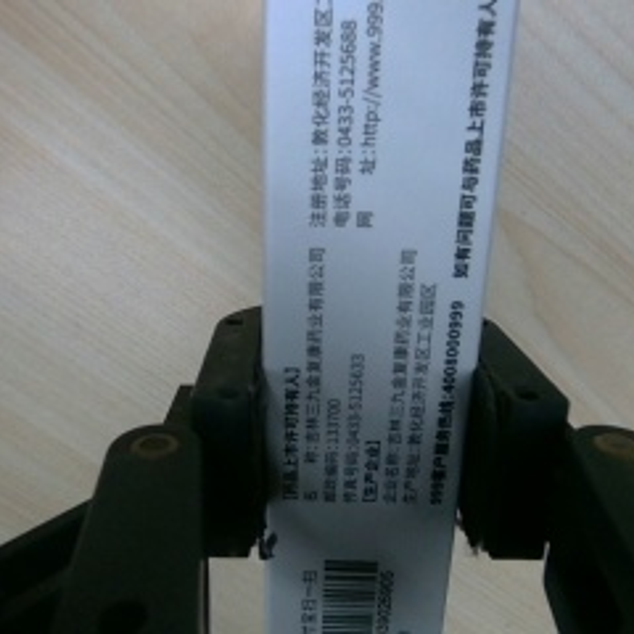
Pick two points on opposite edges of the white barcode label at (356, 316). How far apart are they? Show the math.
True span: about 3.0 cm
Opposite edges: (265, 316), (479, 316)
Apparent span = 479 - 265 = 214 px
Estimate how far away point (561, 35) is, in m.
0.162
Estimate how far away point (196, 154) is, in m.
0.170
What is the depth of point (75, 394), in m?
0.193
